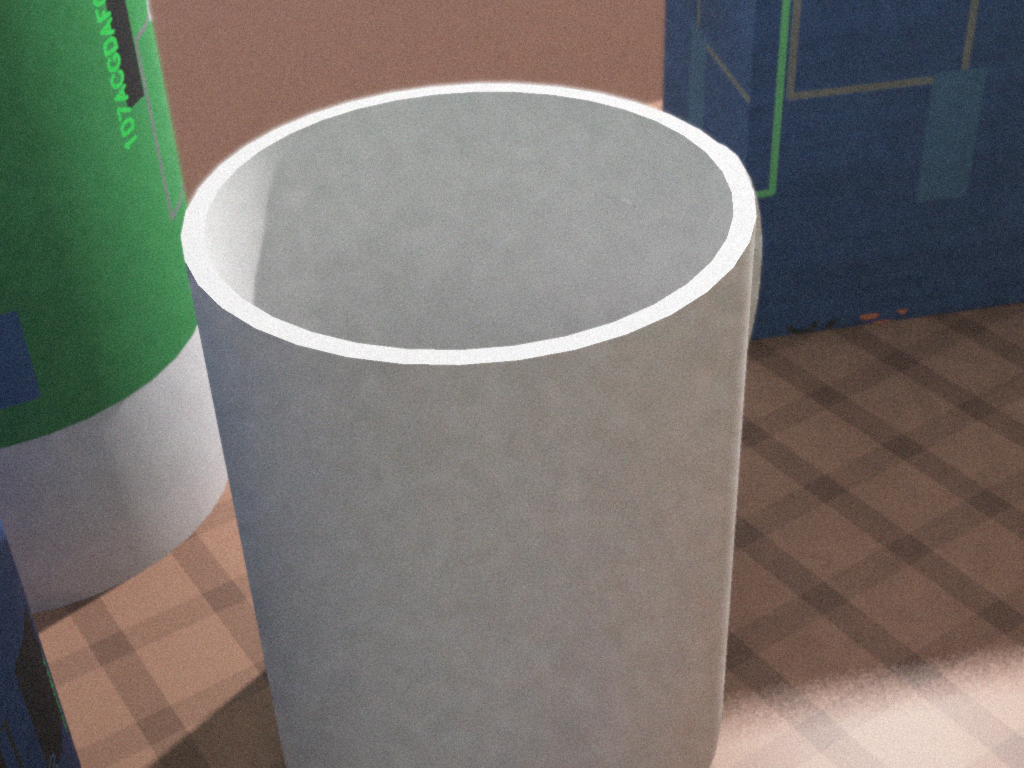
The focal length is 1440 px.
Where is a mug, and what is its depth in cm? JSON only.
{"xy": [484, 475], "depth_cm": 17.6}
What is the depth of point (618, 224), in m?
0.233
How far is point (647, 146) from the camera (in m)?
0.221
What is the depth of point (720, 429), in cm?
19.6
